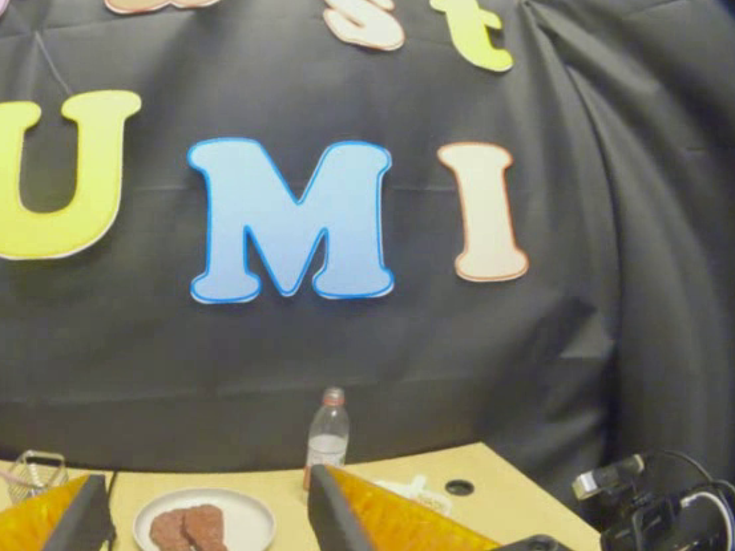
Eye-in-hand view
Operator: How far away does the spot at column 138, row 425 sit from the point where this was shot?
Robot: 0.622 m
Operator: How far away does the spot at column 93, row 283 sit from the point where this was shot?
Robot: 0.569 m
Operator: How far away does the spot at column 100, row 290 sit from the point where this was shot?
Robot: 0.575 m
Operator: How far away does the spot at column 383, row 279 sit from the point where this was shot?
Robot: 0.757 m
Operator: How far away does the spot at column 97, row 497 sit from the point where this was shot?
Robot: 0.105 m
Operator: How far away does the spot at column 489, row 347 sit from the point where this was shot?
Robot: 0.851 m
